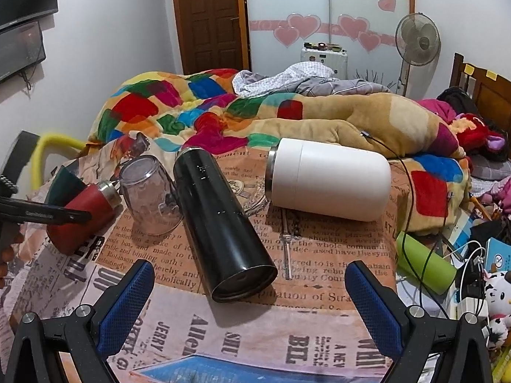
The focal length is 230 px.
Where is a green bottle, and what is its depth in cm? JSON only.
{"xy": [427, 262], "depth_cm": 31.8}
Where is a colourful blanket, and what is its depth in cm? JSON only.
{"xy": [218, 111], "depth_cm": 71.0}
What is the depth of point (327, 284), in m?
0.21
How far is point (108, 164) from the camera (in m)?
0.56
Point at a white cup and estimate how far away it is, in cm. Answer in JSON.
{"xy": [328, 184], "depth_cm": 22.3}
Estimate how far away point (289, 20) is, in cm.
147.2
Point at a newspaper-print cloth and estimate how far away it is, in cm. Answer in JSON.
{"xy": [254, 342], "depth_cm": 17.9}
